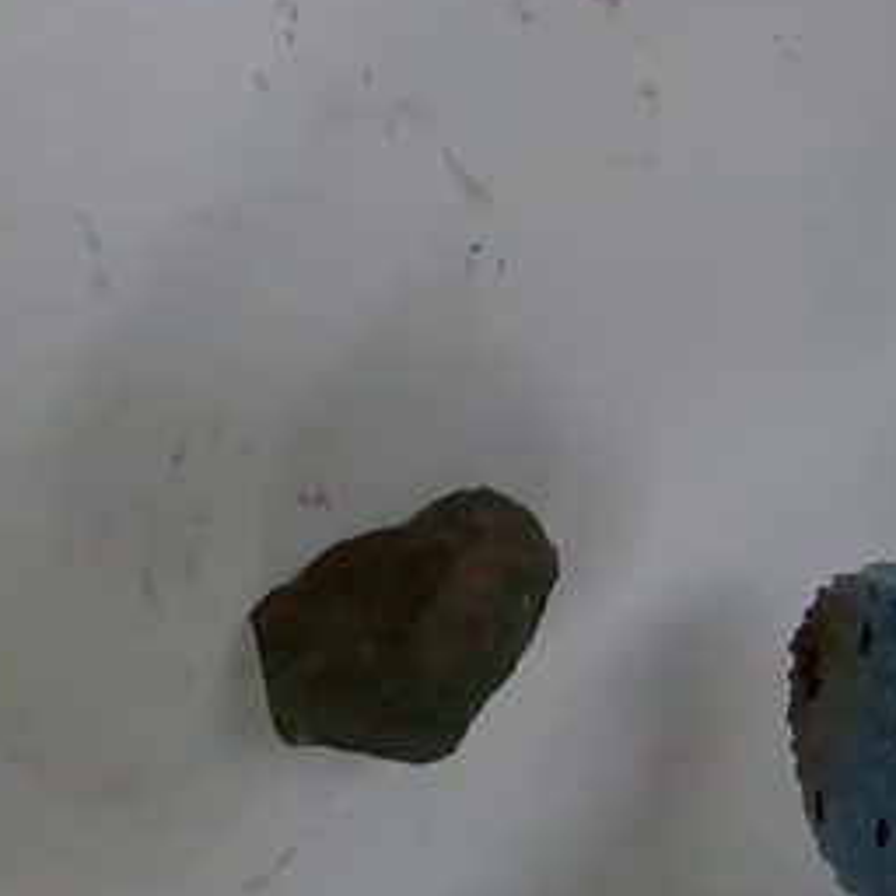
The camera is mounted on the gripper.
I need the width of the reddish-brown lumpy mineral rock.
0.029 m
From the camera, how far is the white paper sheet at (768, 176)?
0.120 m
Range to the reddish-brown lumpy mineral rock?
0.117 m
